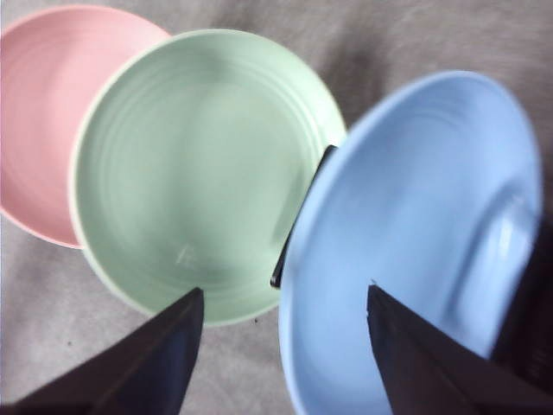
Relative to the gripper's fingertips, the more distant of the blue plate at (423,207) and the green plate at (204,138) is the green plate.
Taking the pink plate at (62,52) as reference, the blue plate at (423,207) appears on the right side in the photo.
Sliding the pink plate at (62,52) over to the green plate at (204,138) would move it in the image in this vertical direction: down.
